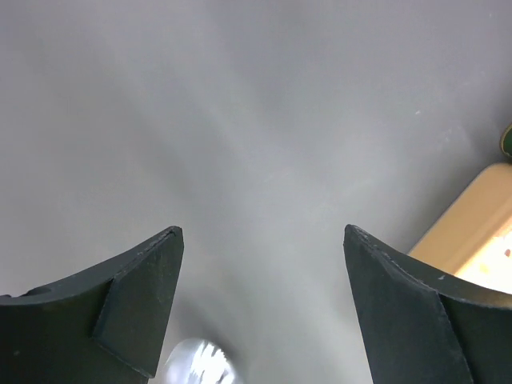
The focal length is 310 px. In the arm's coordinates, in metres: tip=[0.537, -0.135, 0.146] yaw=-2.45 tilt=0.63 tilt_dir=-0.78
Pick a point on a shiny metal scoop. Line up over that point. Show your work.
Shiny metal scoop: pixel (196, 362)
Spot straight below the gripper: (275, 179)
Gap right in the image ≈ -0.072 m
Gap up in the image ≈ -0.167 m
Image right, in the arm's axes = (cos(yaw), sin(yaw)) = (cos(-2.45), sin(-2.45)) = (-0.770, -0.638)
Image up, in the arm's axes = (-sin(yaw), cos(yaw)) = (0.638, -0.770)
Move = gap right × image right + gap up × image up = -0.072 × (-0.770, -0.638) + (-0.167) × (0.638, -0.770) = (-0.051, 0.175) m
Target = tip + move = (0.537, -0.135) + (-0.051, 0.175) = (0.486, 0.040) m
Distance to move = √((-0.051)² + 0.175²) = 0.182 m
Lined up before the move (within 0.02 m)? 0.182 ≥ 0.02, so no
